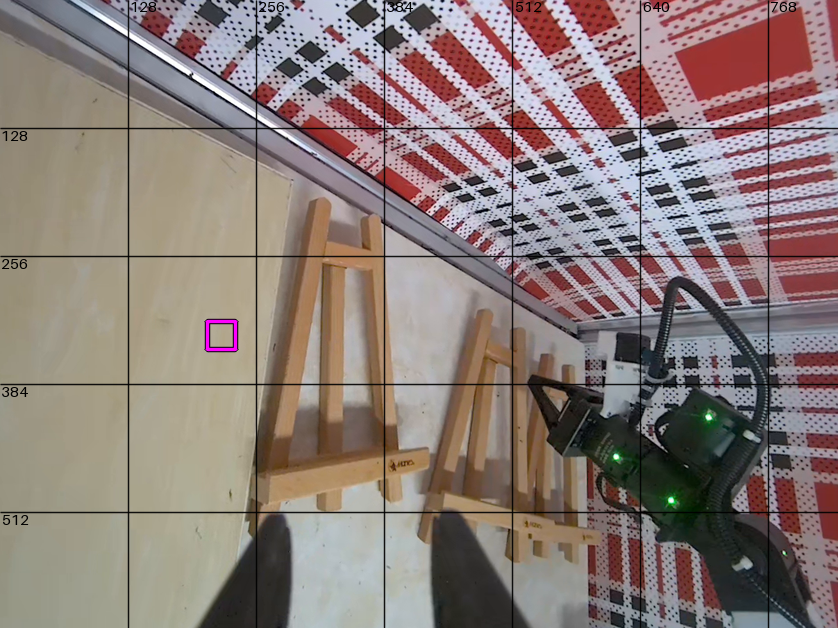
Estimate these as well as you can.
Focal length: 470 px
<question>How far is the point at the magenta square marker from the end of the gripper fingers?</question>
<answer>approximately 30.1 cm</answer>
